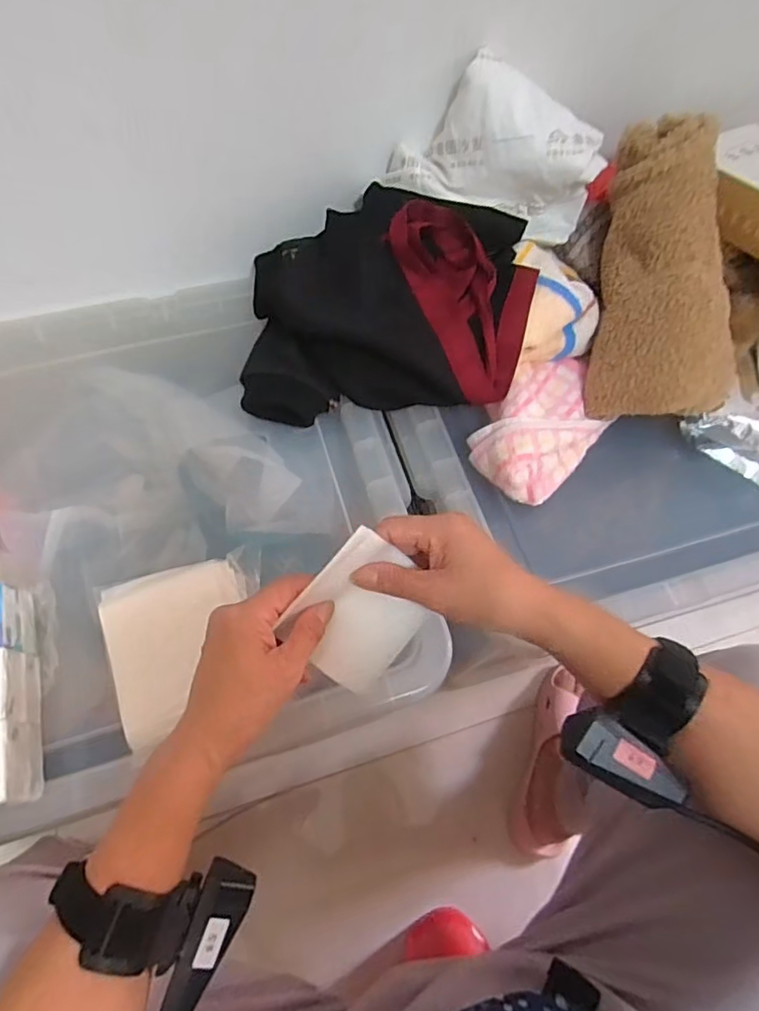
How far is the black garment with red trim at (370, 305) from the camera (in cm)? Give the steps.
Endpoints: (253, 296), (534, 296)
True size ~ 26.9 cm
Size in the image = 534 - 253 = 281 px
Focal length ~ 550 px
Depth = focal length * true size / size in the image = 550 * 26.9 / 281 = 52.7 cm
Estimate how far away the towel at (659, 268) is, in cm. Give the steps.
Endpoints: (661, 118), (661, 414)
True size ~ 27.6 cm
Size in the image = 414 - 118 = 296 px
Depth = focal length * true size / size in the image = 550 * 27.6 / 296 = 51.3 cm
